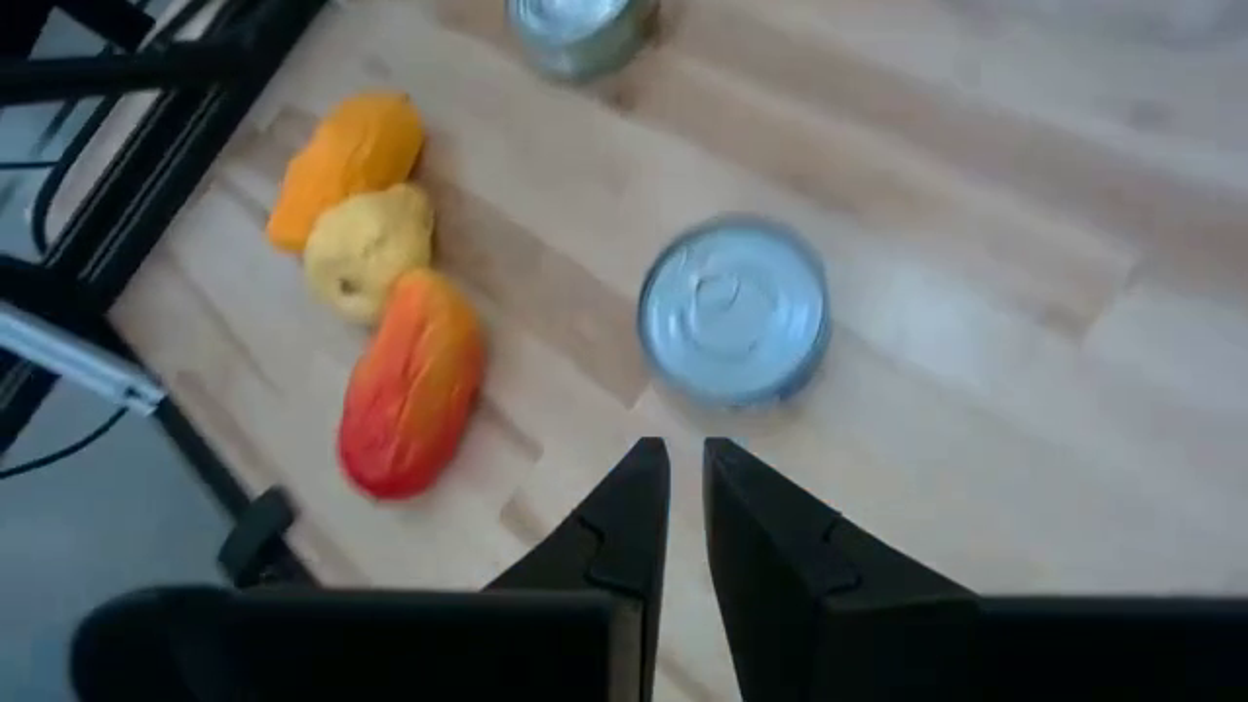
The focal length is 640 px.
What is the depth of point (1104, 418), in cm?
25.2
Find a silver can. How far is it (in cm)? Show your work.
Position in the image: (734, 320)
Edge pixels: (734, 215), (734, 406)
Apparent span = 406 - 215 = 191 px
True span ~ 8.9 cm
Distance = focal length * true span / apparent span = 640 * 8.9 / 191 = 29.8 cm
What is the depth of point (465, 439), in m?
0.351
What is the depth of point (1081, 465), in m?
0.250
